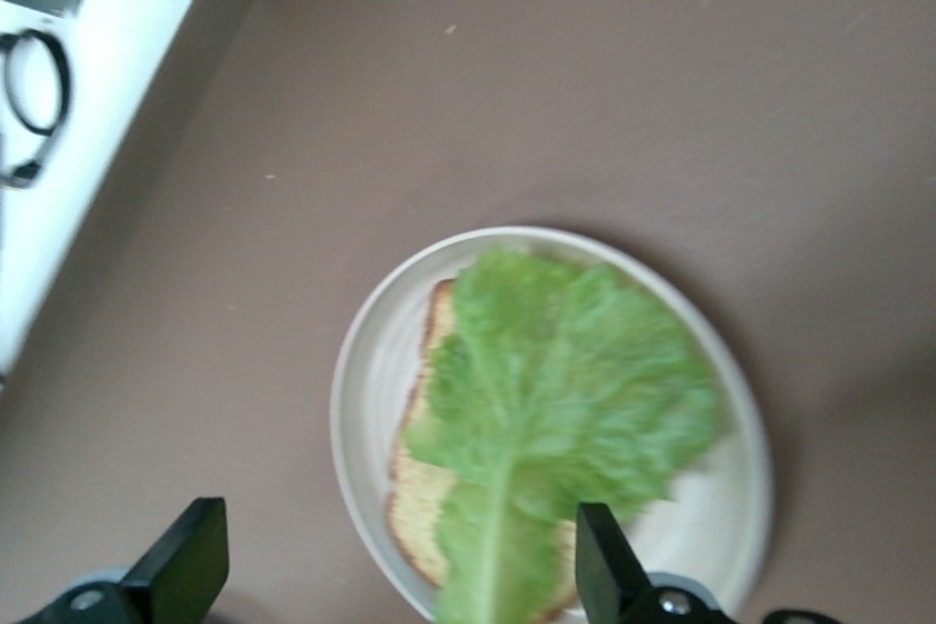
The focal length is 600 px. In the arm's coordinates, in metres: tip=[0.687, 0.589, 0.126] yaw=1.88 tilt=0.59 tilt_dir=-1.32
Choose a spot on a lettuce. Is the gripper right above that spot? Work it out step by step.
Lettuce: at (574, 395)
Going straight down, the gripper lands at: (534, 436)
Error right in the picture ≈ 0.013 m
Error up in the picture ≈ 0.017 m
Picture right, in the arm's axes = (cos(yaw), sin(yaw)) = (cos(1.88), sin(1.88)) = (-0.304, 0.953)
Picture up, in the arm's axes = (-sin(yaw), cos(yaw)) = (-0.953, -0.304)
Move = error right × picture right + error up × picture up = 0.013 × (-0.304, 0.953) + 0.017 × (-0.953, -0.304) = (-0.020, 0.007) m
Goal = tip + move = (0.687, 0.589) + (-0.020, 0.007) = (0.667, 0.596) m
Length of the move = √((-0.020)² + 0.007²) = 0.021 m
Lined up (within 0.02 m)? 0.021 ≥ 0.02, so no
